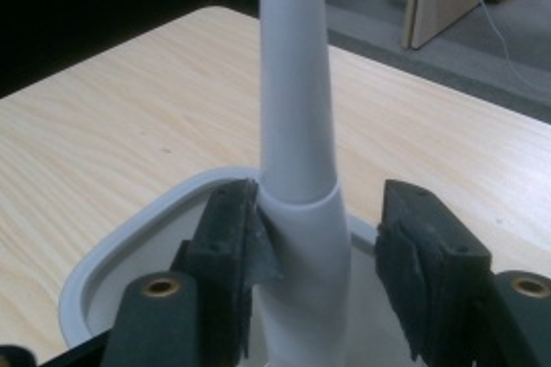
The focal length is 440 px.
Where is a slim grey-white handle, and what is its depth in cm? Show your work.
Location: (295, 146)
Edges: (259, 185), (340, 185)
Size in pixels = 340 - 259 = 81 px
Physical size ≈ 1.7 cm
Depth = focal length · physical size / size in pixels = 440 · 1.7 / 81 = 9.2 cm
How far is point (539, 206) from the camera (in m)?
0.281
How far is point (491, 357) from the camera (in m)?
0.069
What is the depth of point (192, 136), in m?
0.345
